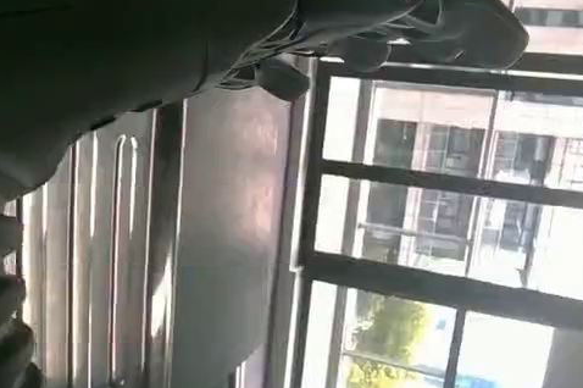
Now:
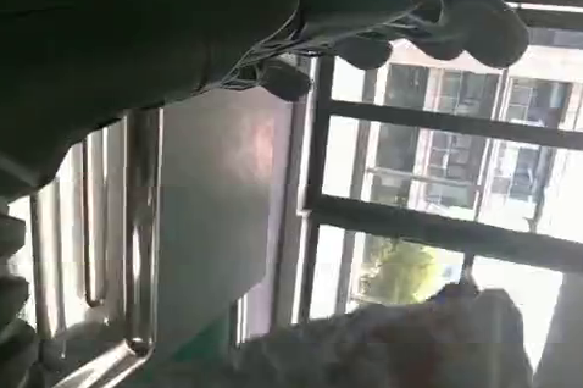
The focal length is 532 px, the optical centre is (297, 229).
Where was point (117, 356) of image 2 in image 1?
out of view
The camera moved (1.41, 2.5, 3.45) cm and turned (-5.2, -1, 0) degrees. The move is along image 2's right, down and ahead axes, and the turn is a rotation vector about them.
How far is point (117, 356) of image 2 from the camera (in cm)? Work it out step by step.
In image 1: out of view, so can't triangulate
Depth by eye ≈ 44.9 cm
